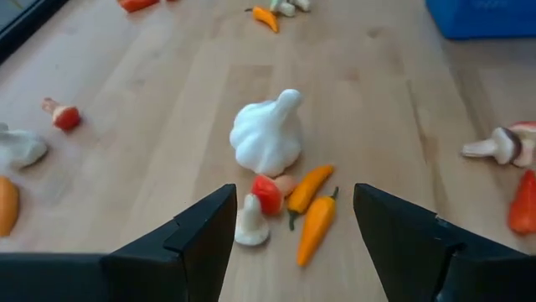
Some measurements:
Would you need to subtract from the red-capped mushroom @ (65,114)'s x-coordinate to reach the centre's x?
No
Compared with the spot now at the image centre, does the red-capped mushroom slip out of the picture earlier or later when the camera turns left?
Later
